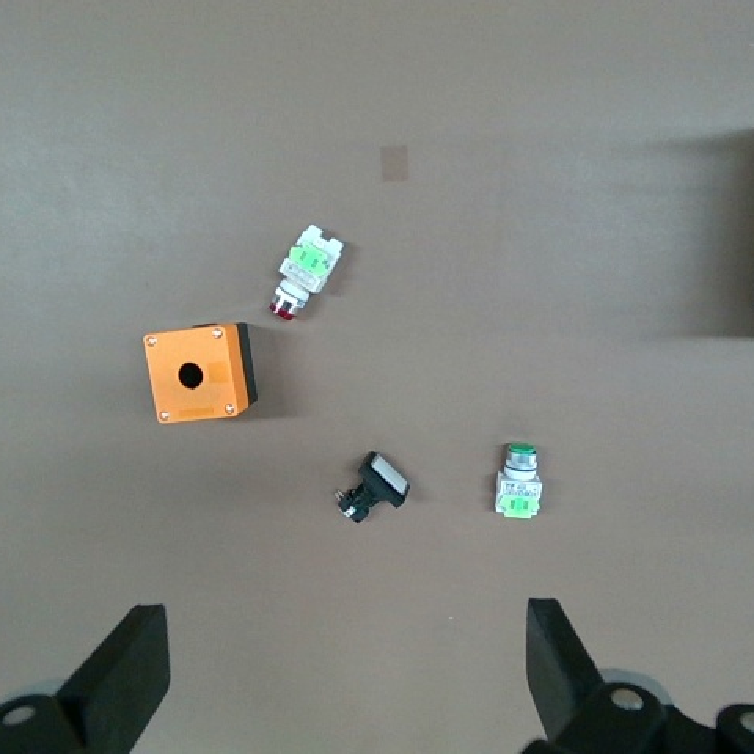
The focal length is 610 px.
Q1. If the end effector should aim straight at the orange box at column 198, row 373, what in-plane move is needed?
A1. Left by 5.9 inches and up by 1.6 inches

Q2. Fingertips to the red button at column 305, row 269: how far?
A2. About 15.8 inches

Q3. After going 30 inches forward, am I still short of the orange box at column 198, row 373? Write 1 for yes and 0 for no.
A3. 0

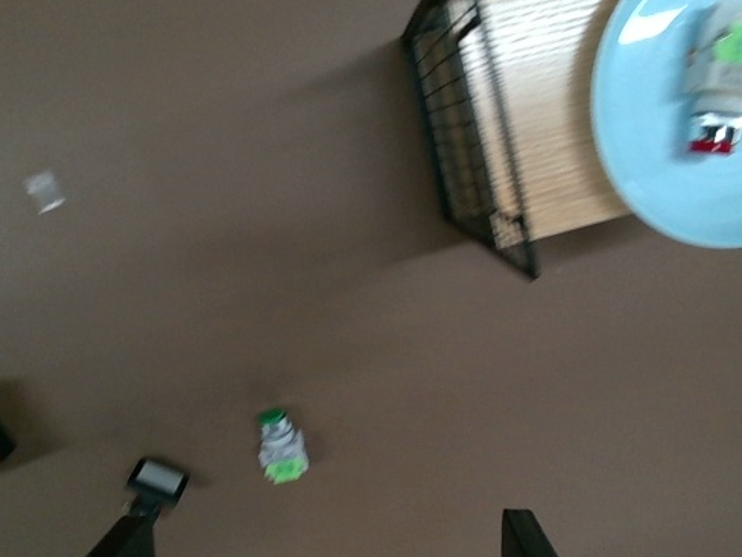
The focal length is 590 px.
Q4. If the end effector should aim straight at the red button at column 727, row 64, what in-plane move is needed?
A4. Right by 8.7 inches and up by 7.3 inches

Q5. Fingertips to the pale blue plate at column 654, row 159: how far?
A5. About 12.3 inches

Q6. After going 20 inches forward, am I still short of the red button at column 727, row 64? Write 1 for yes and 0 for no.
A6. 0

